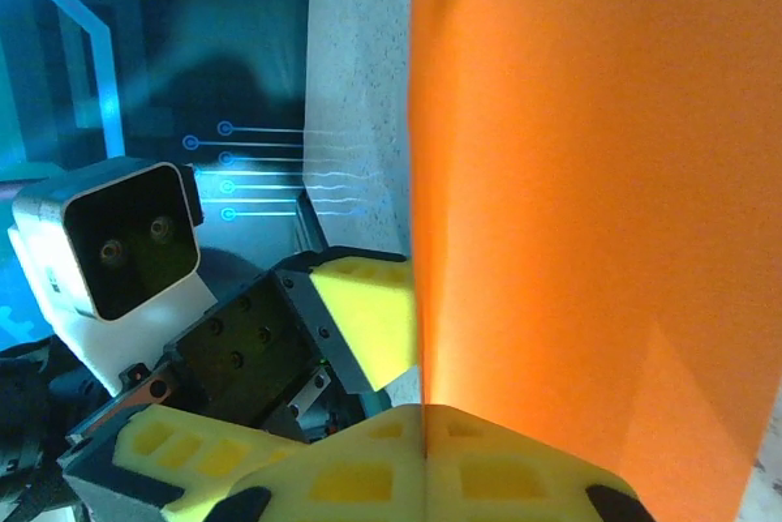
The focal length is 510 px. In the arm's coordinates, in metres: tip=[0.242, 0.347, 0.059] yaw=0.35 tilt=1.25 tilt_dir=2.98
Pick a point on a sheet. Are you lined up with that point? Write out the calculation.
Sheet: at (613, 184)
Spot straight below the gripper: (636, 401)
Gap right in the image ≈ -0.002 m
Gap up in the image ≈ 0.048 m
Image right, in the arm's axes = (cos(yaw), sin(yaw)) = (cos(0.35), sin(0.35)) = (0.939, 0.343)
Image up, in the arm's axes = (-sin(yaw), cos(yaw)) = (-0.343, 0.939)
Move = gap right × image right + gap up × image up = -0.002 × (0.939, 0.343) + 0.048 × (-0.343, 0.939) = (-0.018, 0.044) m
Goal = tip + move = (0.242, 0.347) + (-0.018, 0.044) = (0.224, 0.391) m
Length of the move = √((-0.018)² + 0.044²) = 0.048 m
Lined up (within 0.02 m)? 0.048 ≥ 0.02, so no
